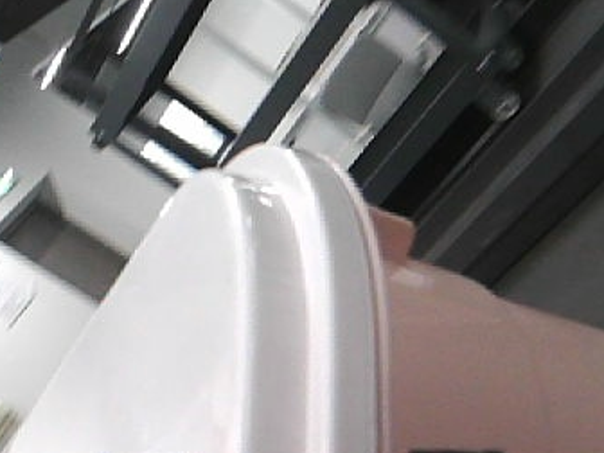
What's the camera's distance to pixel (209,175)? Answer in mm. 187
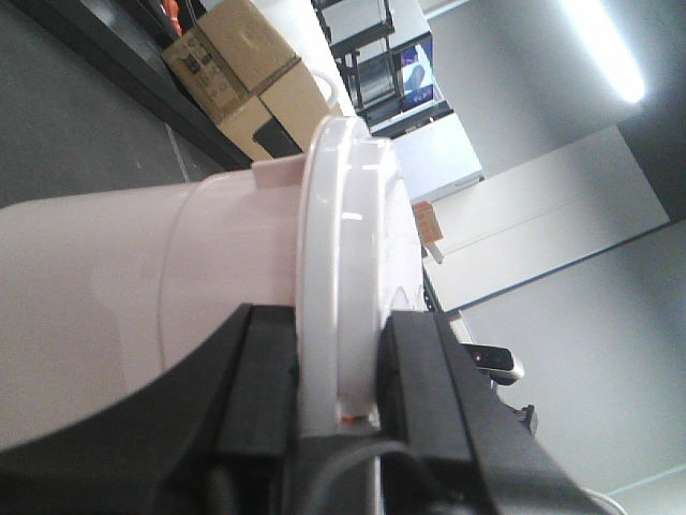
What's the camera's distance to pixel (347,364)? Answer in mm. 103
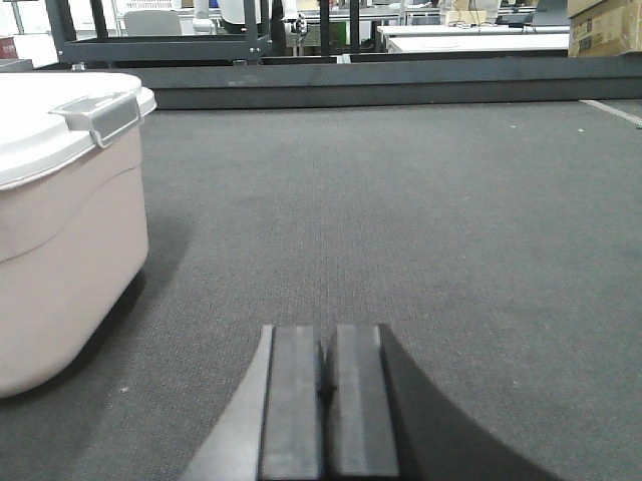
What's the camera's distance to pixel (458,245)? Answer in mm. 453
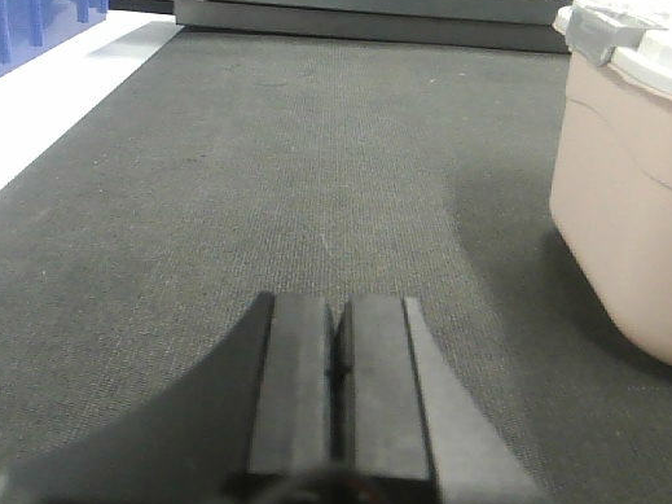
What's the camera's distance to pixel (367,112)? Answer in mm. 690
